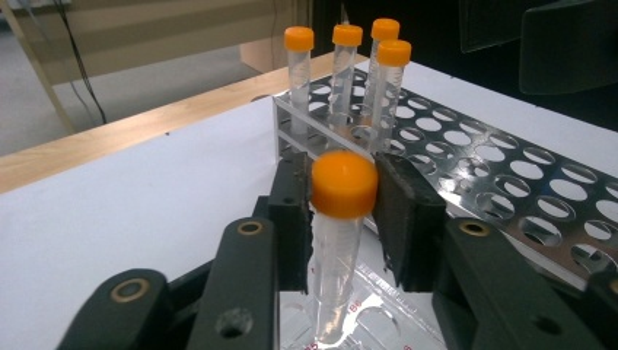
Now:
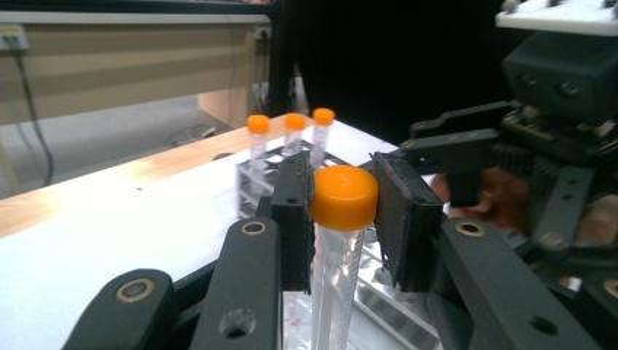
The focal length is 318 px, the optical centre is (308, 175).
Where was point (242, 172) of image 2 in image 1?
[281, 108]
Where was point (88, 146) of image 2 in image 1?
[137, 104]
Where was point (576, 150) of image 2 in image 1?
out of view
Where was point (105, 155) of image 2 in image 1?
hidden
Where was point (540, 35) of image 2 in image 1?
out of view
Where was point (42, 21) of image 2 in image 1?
out of view
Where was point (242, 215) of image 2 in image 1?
[283, 161]
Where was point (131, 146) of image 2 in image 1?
hidden
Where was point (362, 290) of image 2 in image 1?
hidden
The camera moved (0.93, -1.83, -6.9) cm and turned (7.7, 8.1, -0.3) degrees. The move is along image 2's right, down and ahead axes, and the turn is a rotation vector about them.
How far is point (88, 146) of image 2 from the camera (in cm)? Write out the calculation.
Same point in image 1: (137, 104)
Lens distortion: small
Corrected for the turn = (137, 104) rotated by (-7.7, -8.1, 0.3) degrees = (79, 142)
Parallax in x = 79 − 88 = -9 px, too small to triangulate
Depth ≈ 177.9 cm
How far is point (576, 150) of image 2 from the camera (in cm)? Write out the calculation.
Same point in image 1: out of view, so can't triangulate
Depth ≈ 13.3 cm
